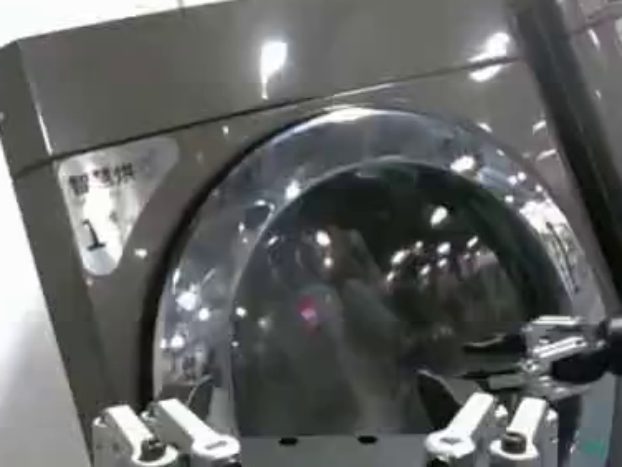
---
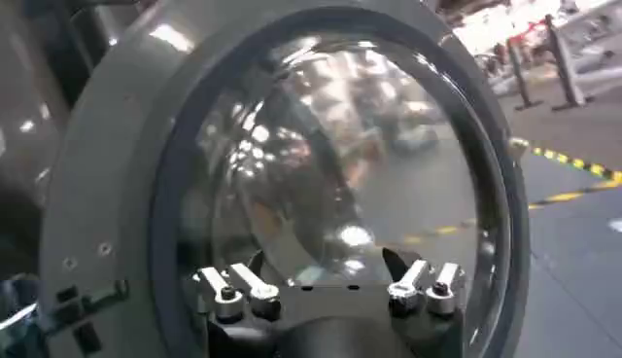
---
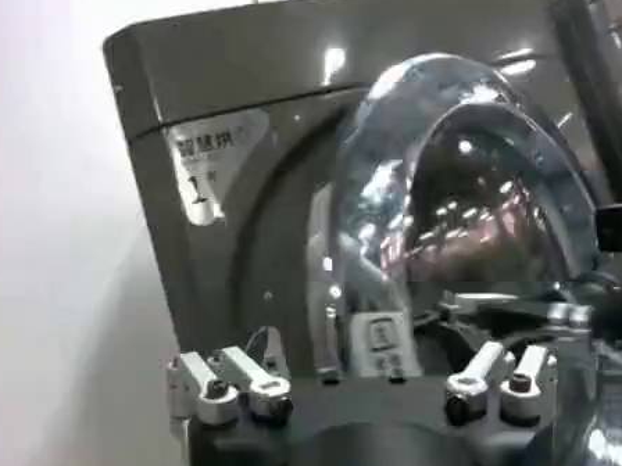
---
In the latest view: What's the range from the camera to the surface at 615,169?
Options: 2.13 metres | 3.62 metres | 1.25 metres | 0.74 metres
0.74 metres
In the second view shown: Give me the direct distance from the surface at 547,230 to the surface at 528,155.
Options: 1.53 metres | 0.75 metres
1.53 metres
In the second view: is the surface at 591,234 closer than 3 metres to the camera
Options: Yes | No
Yes
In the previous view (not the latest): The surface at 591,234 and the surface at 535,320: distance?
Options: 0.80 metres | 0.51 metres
0.51 metres
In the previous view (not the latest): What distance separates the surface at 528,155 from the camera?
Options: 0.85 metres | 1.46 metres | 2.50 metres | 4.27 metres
2.50 metres
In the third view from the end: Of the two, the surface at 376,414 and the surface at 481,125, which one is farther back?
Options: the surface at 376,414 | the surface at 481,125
the surface at 481,125
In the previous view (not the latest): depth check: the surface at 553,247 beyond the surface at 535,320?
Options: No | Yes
Yes
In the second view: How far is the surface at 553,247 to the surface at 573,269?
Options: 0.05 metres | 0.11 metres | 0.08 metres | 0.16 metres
0.16 metres
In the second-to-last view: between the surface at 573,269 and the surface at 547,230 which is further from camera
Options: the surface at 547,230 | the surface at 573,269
the surface at 547,230
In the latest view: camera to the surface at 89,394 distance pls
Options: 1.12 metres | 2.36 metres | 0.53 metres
1.12 metres
